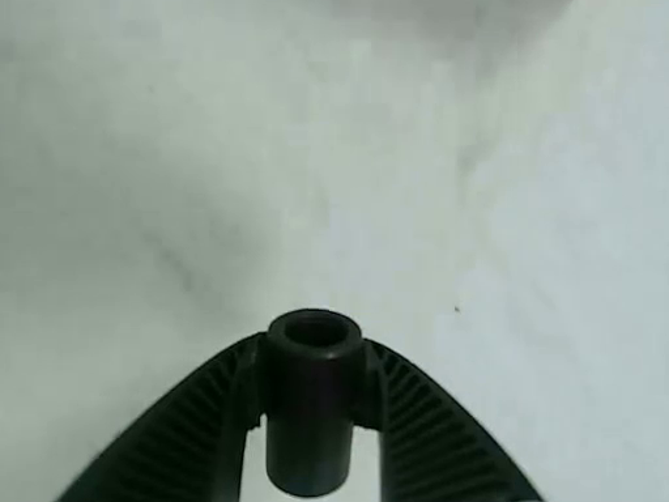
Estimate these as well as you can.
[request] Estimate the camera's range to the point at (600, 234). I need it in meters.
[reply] Approx. 0.165 meters.
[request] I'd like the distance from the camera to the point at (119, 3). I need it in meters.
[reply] Approx. 0.148 meters.
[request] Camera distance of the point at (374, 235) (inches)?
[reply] Approx. 6.3 inches.
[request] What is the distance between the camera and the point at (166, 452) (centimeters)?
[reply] Approx. 9.0 centimeters.
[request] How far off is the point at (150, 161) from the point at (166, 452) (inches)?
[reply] Approx. 3.4 inches.
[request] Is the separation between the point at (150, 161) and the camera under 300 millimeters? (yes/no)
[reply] Yes.
